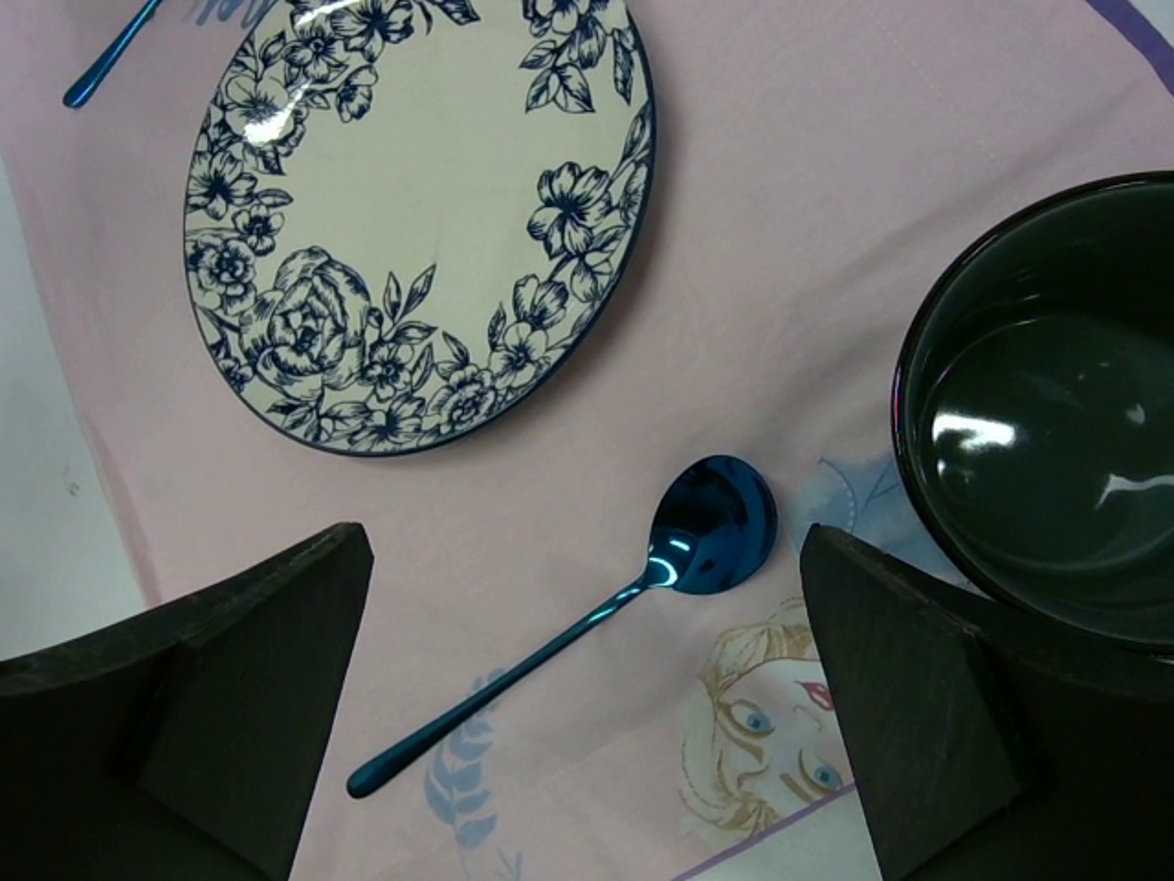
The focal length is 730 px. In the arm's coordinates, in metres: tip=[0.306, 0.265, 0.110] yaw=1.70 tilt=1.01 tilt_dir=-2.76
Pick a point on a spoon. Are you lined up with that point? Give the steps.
Spoon: at (716, 524)
Where the gripper would land if lowered straight down: (683, 530)
Offset right in the picture ~ 0.011 m
Offset up in the picture ~ 0.003 m
Picture right, in the arm's axes = (cos(yaw), sin(yaw)) = (cos(1.70), sin(1.70)) = (-0.129, 0.992)
Picture up, in the arm's axes = (-sin(yaw), cos(yaw)) = (-0.992, -0.129)
Move = offset right * picture right + offset up * picture up = 0.011 * (-0.129, 0.992) + 0.003 * (-0.992, -0.129) = (-0.004, 0.011) m
New position = tip + move = (0.306, 0.265) + (-0.004, 0.011) = (0.302, 0.276) m
Distance to move = sqrt((-0.004)**2 + 0.011**2) = 0.012 m
Lined up (within 0.02 m)? 0.012 < 0.02, so yes
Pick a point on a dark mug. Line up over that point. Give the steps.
Dark mug: at (1033, 386)
Where the gripper would land if lowered straight down: (683, 530)
Offset right in the picture ~ 0.100 m
Offset up in the picture ~ 0.041 m
Picture right, in the arm's axes = (cos(yaw), sin(yaw)) = (cos(1.70), sin(1.70)) = (-0.129, 0.992)
Picture up, in the arm's axes = (-sin(yaw), cos(yaw)) = (-0.992, -0.129)
Move = offset right * picture right + offset up * picture up = 0.100 * (-0.129, 0.992) + 0.041 * (-0.992, -0.129) = (-0.054, 0.094) m
New position = tip + move = (0.306, 0.265) + (-0.054, 0.094) = (0.252, 0.359) m
Distance to move = sqrt((-0.054)**2 + 0.094**2) = 0.108 m
Lined up before the move (within 0.02 m)? 0.108 >= 0.02, so no
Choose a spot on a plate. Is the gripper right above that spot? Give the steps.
Plate: at (422, 173)
Where the gripper would land if lowered straight down: (683, 530)
Offset right in the picture ~ -0.107 m
Offset up in the picture ~ 0.143 m
Picture right, in the arm's axes = (cos(yaw), sin(yaw)) = (cos(1.70), sin(1.70)) = (-0.129, 0.992)
Picture up, in the arm's axes = (-sin(yaw), cos(yaw)) = (-0.992, -0.129)
Move = offset right * picture right + offset up * picture up = -0.107 * (-0.129, 0.992) + 0.143 * (-0.992, -0.129) = (-0.128, -0.125) m
New position = tip + move = (0.306, 0.265) + (-0.128, -0.125) = (0.178, 0.140) m
Distance to move = sqrt((-0.128)**2 + (-0.125)**2) = 0.179 m
Lined up (within 0.02 m)? 0.179 >= 0.02, so no
